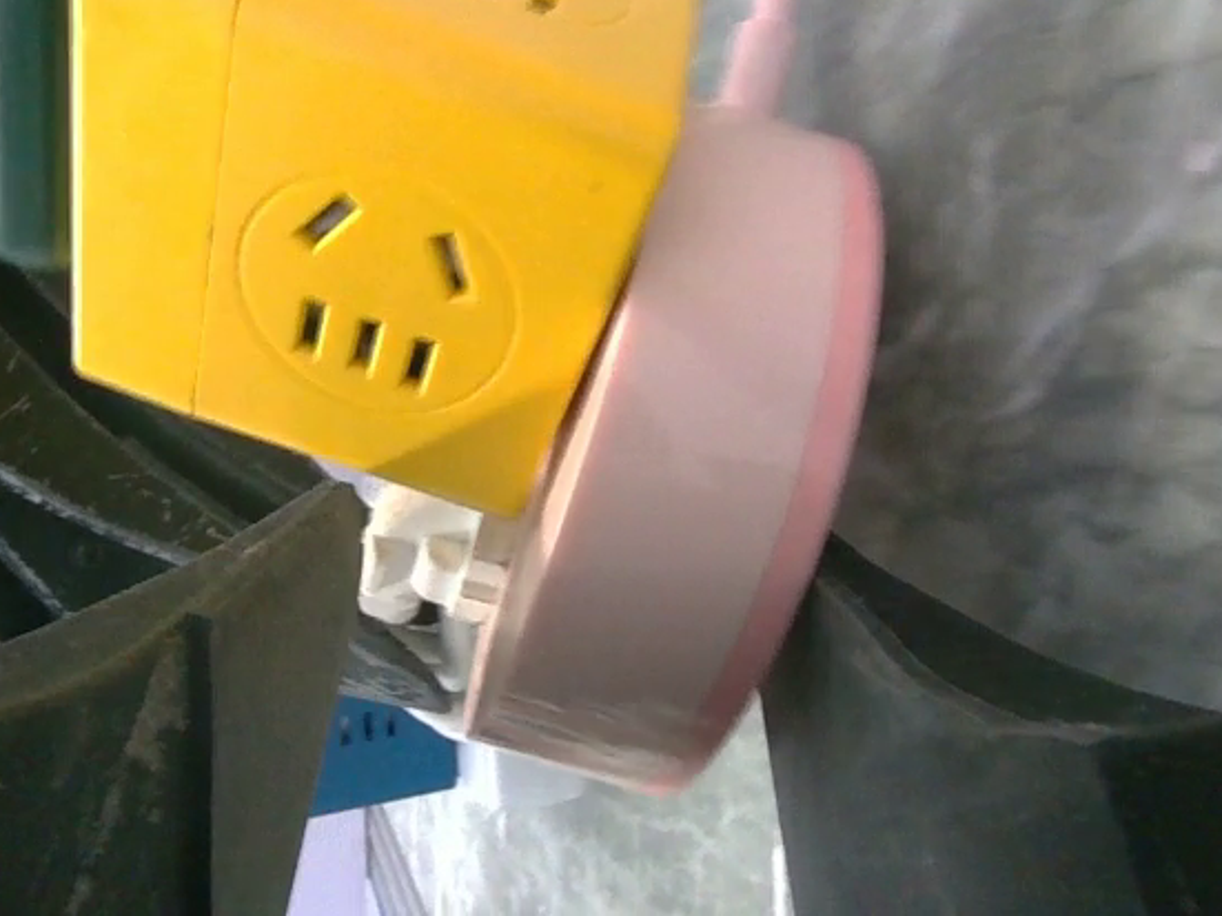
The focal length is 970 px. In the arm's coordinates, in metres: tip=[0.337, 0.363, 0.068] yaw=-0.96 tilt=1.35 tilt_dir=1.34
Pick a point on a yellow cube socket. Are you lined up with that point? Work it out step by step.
Yellow cube socket: pixel (384, 60)
Spot straight below the gripper: (825, 483)
Error right in the image: about 0.051 m (as if seen from straight overhead; perspective puts the point's pixel left of the landing spot)
Error up in the image: about 0.051 m
Image right, in the arm's axes = (cos(yaw), sin(yaw)) = (cos(-0.96), sin(-0.96)) = (0.574, -0.819)
Image up, in the arm's axes = (-sin(yaw), cos(yaw)) = (0.819, 0.574)
Move = error right * image right + error up * image up = 0.051 * (0.574, -0.819) + 0.051 * (0.819, 0.574) = (0.071, -0.012) m
New position = tip + move = (0.337, 0.363) + (0.071, -0.012) = (0.408, 0.351) m
Distance to move = sqrt(0.071^2 + (-0.012)^2) = 0.072 m
Lined up (within 0.02 m)? 0.072 >= 0.02, so no
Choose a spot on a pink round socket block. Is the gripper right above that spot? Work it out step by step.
Pink round socket block: pixel (677, 522)
Spot straight below the gripper: (825, 483)
Error right in the image: about 0.051 m (as if seen from straight overhead; perspective puts the point's pixel left of the landing spot)
Error up in the image: about 0.006 m (as if seen from straight overhead; perspective puts the point's pixel below the landing spot)
Image right, in the arm's axes = (cos(yaw), sin(yaw)) = (cos(-0.96), sin(-0.96)) = (0.574, -0.819)
Image up, in the arm's axes = (-sin(yaw), cos(yaw)) = (0.819, 0.574)
Move = error right * image right + error up * image up = 0.051 * (0.574, -0.819) + 0.006 * (0.819, 0.574) = (0.034, -0.038) m
New position = tip + move = (0.337, 0.363) + (0.034, -0.038) = (0.371, 0.325) m
Distance to move = sqrt(0.034^2 + (-0.038)^2) = 0.051 m
Lined up (within 0.02 m)? 0.051 >= 0.02, so no
